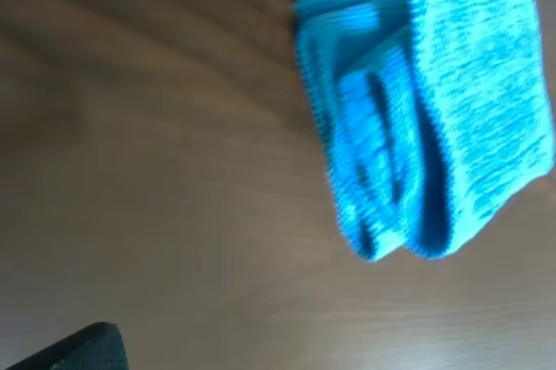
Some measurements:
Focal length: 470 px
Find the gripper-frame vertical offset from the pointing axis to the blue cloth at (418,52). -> 0.039 m up
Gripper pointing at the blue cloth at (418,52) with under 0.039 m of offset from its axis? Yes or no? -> No
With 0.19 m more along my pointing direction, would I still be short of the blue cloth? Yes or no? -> No
